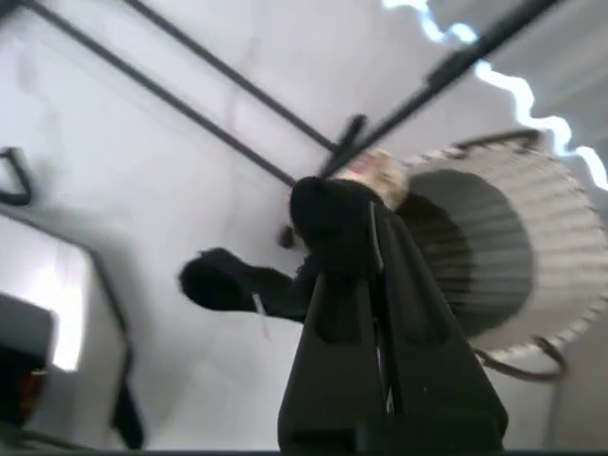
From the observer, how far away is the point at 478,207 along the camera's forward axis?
844mm

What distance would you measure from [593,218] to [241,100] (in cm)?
77.4

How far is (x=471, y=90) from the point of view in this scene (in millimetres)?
1257

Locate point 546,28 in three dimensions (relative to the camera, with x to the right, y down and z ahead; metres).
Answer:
(0.666, -0.548, 1.075)

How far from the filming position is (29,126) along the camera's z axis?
2.669 ft

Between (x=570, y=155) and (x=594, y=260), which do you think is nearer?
(x=594, y=260)

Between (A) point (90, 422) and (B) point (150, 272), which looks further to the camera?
(B) point (150, 272)

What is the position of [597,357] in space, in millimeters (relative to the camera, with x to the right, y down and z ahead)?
(844, 374, 1115)

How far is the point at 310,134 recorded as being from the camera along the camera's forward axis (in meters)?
1.028

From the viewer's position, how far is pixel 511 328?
27.19 inches

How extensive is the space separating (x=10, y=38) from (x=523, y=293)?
1.133 metres

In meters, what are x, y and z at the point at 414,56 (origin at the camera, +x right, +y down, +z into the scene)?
(0.329, -0.509, 1.195)

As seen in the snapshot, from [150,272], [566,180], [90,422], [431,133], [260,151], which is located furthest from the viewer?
[431,133]

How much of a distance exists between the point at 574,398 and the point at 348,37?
47.41 inches

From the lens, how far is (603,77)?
107.6cm

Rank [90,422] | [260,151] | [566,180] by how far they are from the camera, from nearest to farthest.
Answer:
[90,422], [566,180], [260,151]

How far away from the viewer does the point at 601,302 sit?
25.73 inches

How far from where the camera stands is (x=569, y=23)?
103.5 cm

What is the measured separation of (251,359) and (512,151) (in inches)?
25.59

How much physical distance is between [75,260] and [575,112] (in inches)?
54.95

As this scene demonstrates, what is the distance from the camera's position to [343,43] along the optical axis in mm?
1114

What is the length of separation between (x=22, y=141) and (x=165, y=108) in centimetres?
27.3

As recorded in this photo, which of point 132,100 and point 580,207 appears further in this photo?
point 132,100
